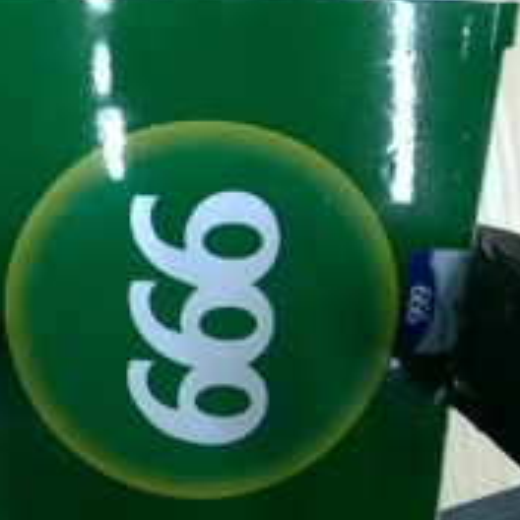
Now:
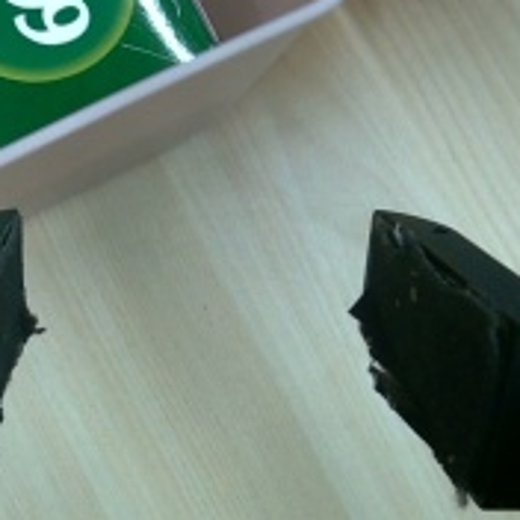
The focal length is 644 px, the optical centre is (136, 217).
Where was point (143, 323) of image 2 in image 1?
hidden
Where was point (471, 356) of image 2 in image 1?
on the gripper
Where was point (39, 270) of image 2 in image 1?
out of view
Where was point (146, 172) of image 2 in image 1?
hidden
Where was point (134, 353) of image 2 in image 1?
hidden
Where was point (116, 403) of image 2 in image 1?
hidden
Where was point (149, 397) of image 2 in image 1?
hidden
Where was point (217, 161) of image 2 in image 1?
hidden
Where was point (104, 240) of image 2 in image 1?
hidden
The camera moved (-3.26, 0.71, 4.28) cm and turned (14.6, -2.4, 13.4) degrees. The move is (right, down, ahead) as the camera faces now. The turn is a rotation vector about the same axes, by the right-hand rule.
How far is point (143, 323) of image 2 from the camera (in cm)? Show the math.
In image 1: hidden, so can't triangulate
Estimated depth ≈ 24.6 cm
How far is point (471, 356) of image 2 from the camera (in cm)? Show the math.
In image 1: it moves with the camera, so can't triangulate
Estimated depth ≈ 7.4 cm
